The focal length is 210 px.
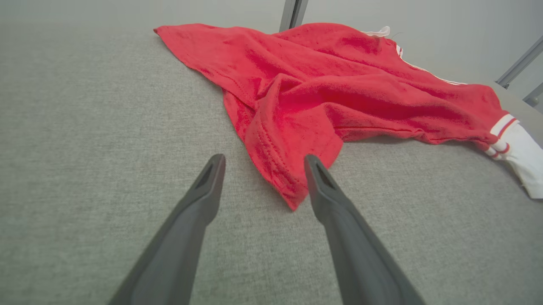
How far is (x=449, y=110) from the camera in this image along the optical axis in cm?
20.1

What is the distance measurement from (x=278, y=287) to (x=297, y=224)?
0.117 ft

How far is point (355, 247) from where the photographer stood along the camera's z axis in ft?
0.200

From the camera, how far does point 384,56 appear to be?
31.2 cm

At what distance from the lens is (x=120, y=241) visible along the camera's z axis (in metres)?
0.107

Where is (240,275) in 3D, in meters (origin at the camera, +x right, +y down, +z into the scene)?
(-0.016, 0.069, 0.108)

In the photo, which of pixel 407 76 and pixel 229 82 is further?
pixel 407 76

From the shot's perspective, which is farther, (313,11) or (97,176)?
(313,11)

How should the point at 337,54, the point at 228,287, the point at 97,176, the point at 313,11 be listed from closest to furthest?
1. the point at 228,287
2. the point at 97,176
3. the point at 337,54
4. the point at 313,11

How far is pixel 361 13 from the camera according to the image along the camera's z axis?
62.2cm

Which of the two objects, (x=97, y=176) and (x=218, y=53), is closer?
(x=97, y=176)

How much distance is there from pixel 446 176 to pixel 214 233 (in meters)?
0.199

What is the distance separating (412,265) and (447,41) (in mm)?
939

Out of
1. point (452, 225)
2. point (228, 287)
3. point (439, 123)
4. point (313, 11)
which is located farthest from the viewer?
point (313, 11)

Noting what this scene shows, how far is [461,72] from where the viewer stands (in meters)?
0.406

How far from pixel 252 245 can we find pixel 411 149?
170 millimetres

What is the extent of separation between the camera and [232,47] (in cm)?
23.6

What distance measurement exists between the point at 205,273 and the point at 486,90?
0.412m

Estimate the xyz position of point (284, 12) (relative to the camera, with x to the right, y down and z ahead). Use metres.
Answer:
(0.039, -0.387, 0.590)

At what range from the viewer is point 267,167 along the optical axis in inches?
5.11

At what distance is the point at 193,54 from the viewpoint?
9.30 inches

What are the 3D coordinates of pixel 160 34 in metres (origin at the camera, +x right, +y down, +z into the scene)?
(-0.138, -0.141, 0.255)

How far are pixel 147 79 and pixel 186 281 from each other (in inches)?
7.71
